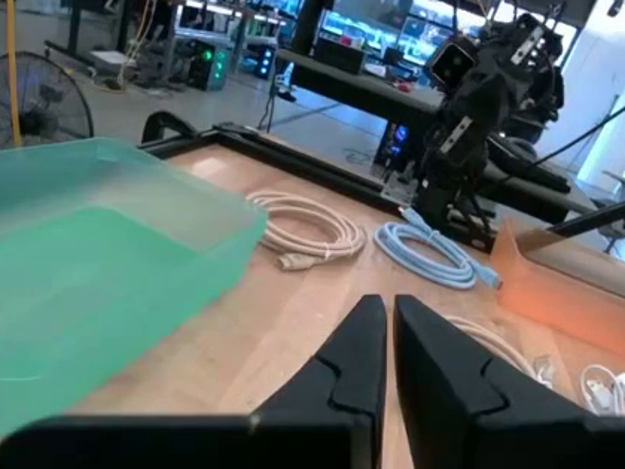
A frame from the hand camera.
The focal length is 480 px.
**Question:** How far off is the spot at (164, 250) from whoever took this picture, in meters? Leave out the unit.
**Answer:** 0.450

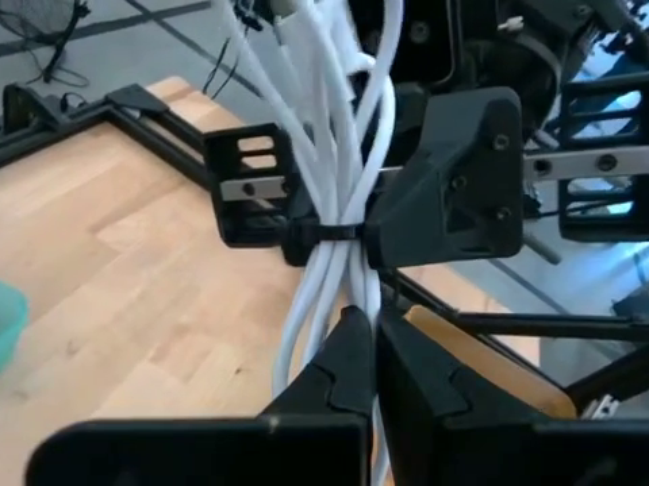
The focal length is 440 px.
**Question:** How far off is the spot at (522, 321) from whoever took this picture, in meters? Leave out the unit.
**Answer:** 0.535

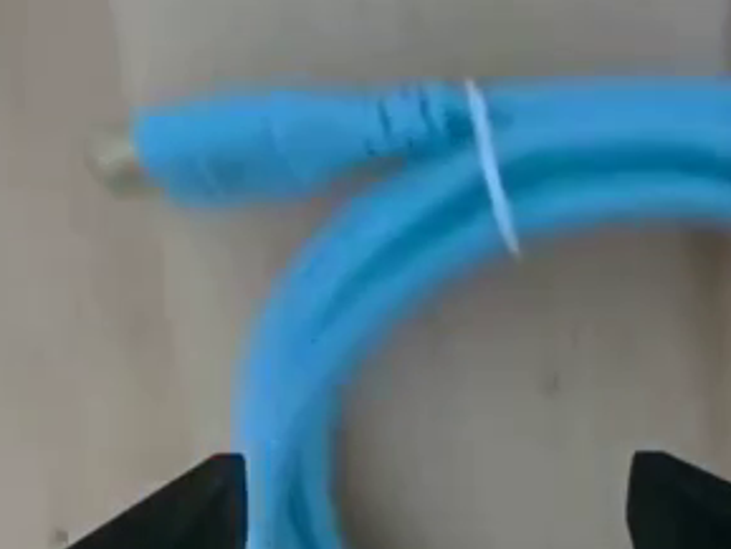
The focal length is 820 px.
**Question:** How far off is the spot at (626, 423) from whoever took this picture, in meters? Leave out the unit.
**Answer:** 0.140

